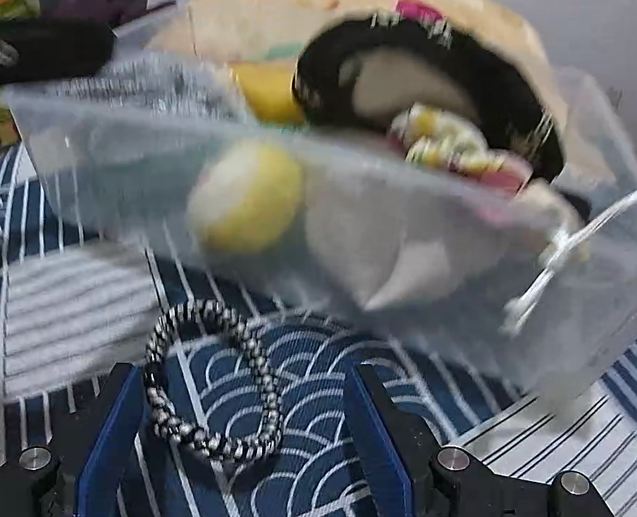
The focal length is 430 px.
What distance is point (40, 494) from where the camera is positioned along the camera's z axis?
0.194ft

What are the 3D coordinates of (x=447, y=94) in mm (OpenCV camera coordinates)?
(45, -54, 135)

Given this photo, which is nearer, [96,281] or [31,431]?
[31,431]

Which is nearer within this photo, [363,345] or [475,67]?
[475,67]

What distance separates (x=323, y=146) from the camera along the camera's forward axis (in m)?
0.11

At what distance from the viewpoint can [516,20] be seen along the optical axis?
0.67 m

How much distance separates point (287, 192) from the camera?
4.75 inches

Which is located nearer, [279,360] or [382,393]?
[382,393]

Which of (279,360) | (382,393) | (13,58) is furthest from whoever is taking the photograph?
(279,360)

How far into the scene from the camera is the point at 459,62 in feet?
0.41

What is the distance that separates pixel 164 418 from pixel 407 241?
90mm

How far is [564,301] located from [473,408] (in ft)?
0.17

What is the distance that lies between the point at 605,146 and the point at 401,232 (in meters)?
0.12

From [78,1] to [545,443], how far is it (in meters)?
0.92

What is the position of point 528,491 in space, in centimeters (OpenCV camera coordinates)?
(4.7, 4.8, 7.5)

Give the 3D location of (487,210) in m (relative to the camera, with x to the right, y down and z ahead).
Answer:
(0.040, -0.011, 0.097)

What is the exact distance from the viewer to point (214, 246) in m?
0.15

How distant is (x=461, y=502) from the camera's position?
6.7 cm

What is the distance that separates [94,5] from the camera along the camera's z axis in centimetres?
60.9

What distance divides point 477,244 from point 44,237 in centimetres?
18.8

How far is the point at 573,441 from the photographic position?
0.416 ft

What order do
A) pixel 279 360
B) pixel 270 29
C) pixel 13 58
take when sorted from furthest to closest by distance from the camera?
1. pixel 270 29
2. pixel 279 360
3. pixel 13 58

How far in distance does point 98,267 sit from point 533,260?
0.538 feet
